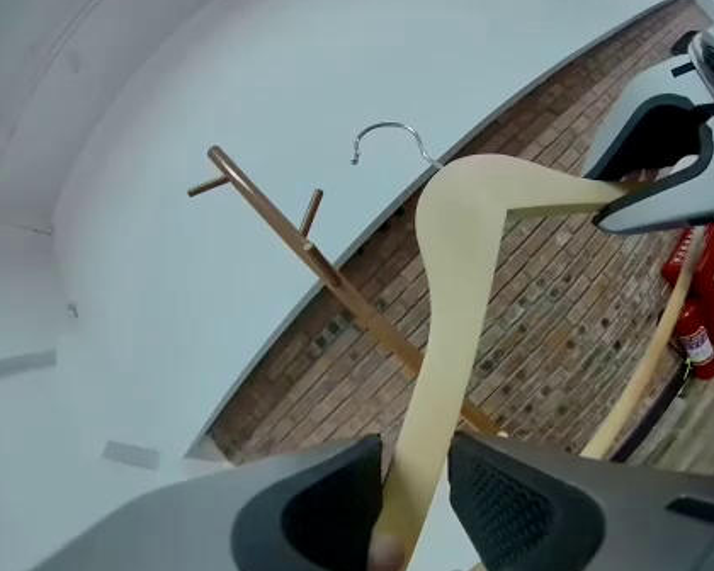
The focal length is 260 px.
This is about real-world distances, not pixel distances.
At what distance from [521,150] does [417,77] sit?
44.2 centimetres

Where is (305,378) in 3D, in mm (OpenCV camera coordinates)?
(-194, 329, 896)

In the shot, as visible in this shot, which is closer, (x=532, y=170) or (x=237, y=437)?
(x=532, y=170)

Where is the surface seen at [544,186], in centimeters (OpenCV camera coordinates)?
(10.1, -5.9, 11.5)

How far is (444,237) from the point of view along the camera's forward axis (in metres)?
0.11

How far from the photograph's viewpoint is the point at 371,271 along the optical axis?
2.816ft

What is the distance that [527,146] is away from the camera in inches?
29.80

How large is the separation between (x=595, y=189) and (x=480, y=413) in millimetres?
384

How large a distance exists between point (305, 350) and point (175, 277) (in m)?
0.54

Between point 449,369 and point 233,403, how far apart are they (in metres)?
1.12

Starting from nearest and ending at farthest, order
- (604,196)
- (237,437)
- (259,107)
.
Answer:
(604,196), (259,107), (237,437)

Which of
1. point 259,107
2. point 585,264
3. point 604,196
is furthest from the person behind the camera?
point 259,107

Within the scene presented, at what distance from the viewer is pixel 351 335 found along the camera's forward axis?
0.86 meters

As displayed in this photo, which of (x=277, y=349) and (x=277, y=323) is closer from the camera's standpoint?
(x=277, y=323)

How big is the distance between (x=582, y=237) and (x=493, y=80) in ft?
2.07

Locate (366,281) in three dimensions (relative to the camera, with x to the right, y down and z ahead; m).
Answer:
(0.030, -0.015, 0.860)

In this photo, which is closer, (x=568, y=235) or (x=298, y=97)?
(x=568, y=235)

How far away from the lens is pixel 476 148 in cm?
79.8

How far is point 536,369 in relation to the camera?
71.3cm

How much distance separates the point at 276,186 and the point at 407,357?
2.197 feet

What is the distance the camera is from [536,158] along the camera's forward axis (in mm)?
749

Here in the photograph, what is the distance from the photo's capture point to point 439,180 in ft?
0.39

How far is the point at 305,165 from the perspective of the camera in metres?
0.77
